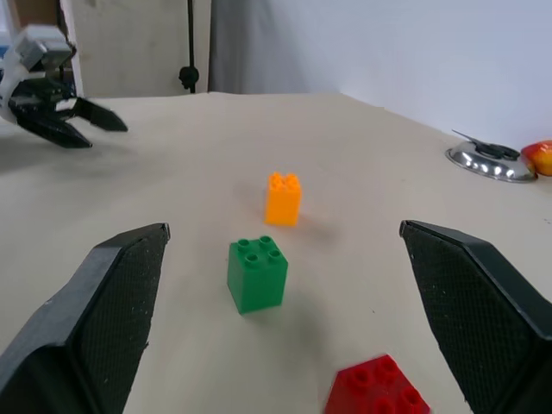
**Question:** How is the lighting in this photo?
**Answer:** Fairly even, with soft shadows.

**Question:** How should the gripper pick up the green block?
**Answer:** Grip opposite sides gently and lift straight up.

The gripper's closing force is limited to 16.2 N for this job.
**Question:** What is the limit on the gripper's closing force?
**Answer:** The closing force is limited to 16.2 N.

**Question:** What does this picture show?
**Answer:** Toy building blocks sit on a pale tabletop between two black gripper fingers, with another robot gripper at the left and a shiny metal lid-like object at the right.

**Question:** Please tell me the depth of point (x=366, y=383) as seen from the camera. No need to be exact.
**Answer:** Close to 156 mm.

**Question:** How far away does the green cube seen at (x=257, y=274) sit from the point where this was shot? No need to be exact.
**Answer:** Estimated at 217 mm.

